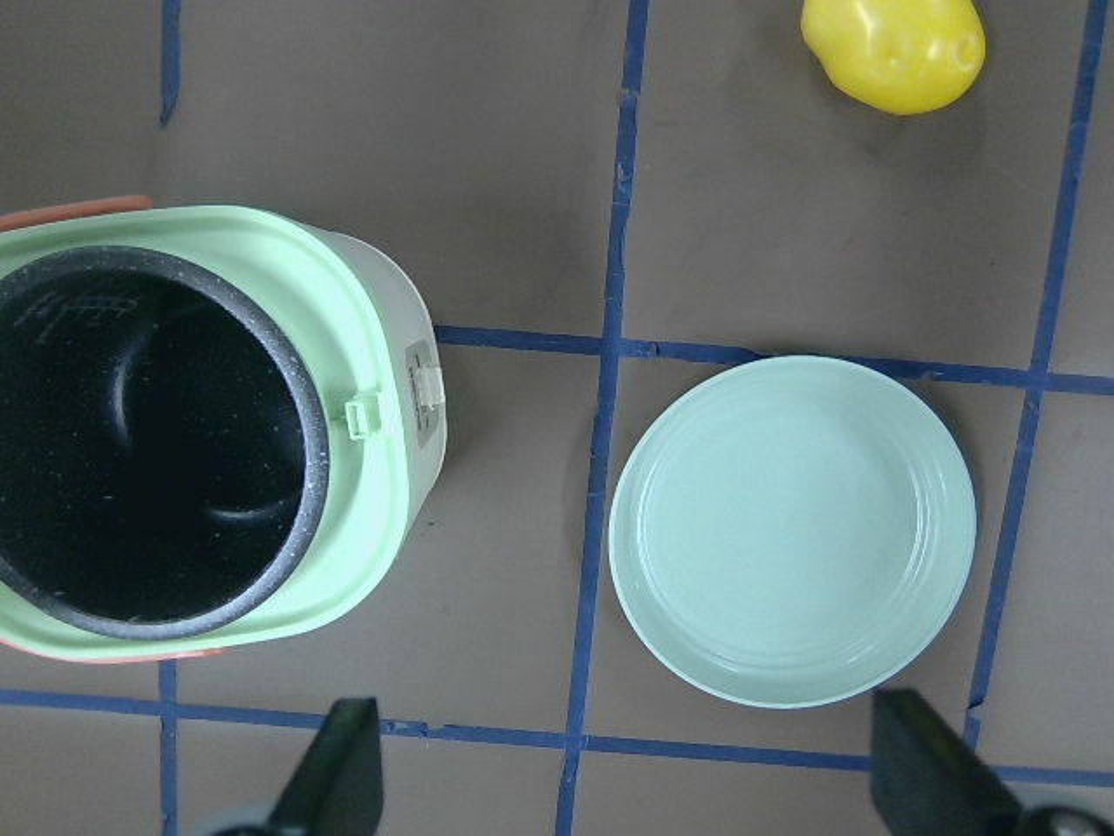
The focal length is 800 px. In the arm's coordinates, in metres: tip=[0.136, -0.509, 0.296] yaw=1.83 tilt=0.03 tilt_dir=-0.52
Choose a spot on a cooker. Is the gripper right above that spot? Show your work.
Cooker: pixel (375, 373)
Where the gripper would land: (594, 460)
Offset right in the picture ≈ -0.082 m
Offset up in the picture ≈ 0.061 m
Picture right, in the arm's axes = (cos(yaw), sin(yaw)) = (cos(1.83), sin(1.83)) = (-0.256, 0.967)
Picture up, in the arm's axes = (-sin(yaw), cos(yaw)) = (-0.967, -0.256)
Move = offset right × picture right + offset up × picture up = -0.082 × (-0.256, 0.967) + 0.061 × (-0.967, -0.256) = (-0.038, -0.095) m
New position = tip + move = (0.136, -0.509) + (-0.038, -0.095) = (0.098, -0.604) m
Length of the move = √((-0.038)² + (-0.095)²) = 0.102 m
Lined up (within 0.02 m)? 0.102 ≥ 0.02, so no
